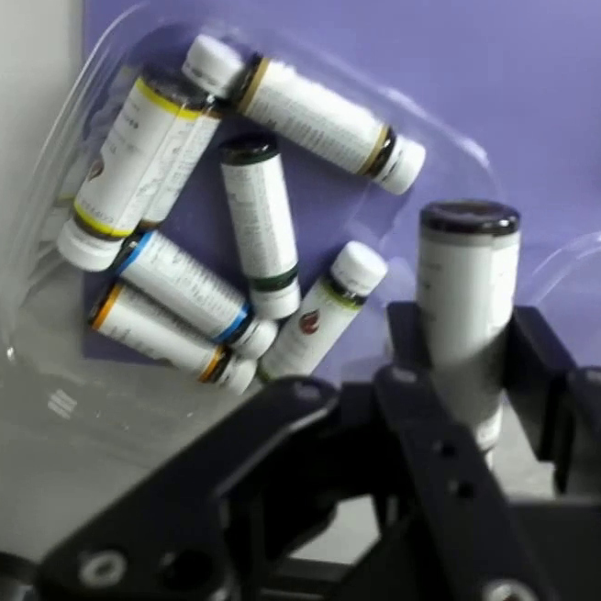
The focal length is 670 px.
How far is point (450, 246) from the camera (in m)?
0.15
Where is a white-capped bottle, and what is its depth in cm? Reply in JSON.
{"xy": [155, 264], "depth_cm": 28.1}
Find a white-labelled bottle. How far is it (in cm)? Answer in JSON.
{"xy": [131, 319], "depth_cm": 29.6}
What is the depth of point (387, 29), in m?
0.27
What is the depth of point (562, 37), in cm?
26.9
